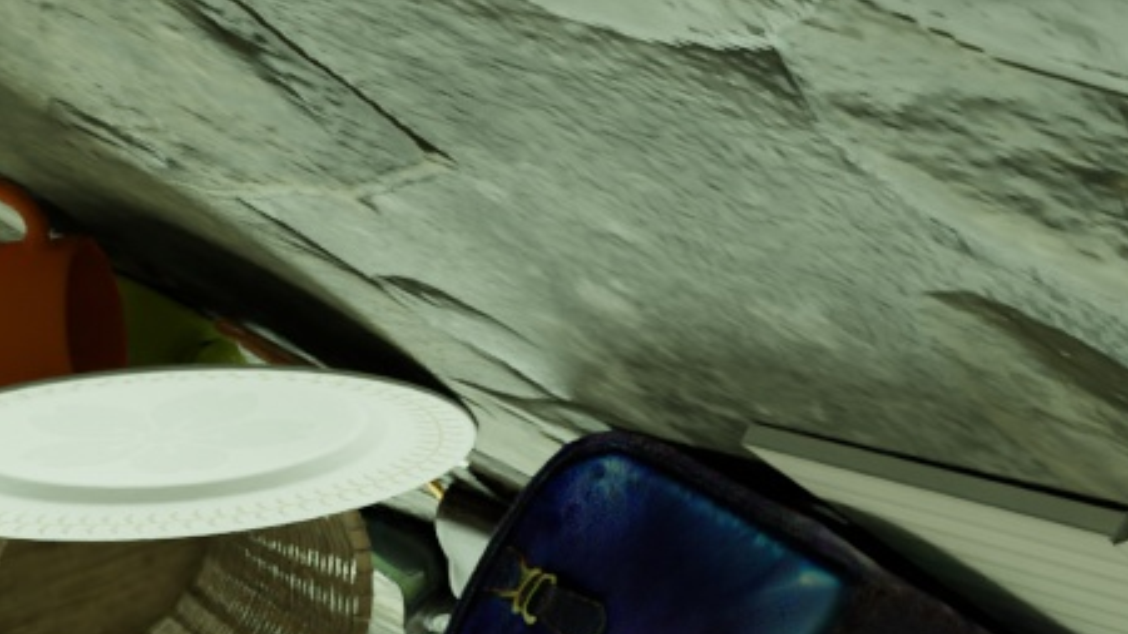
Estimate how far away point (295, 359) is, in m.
0.943
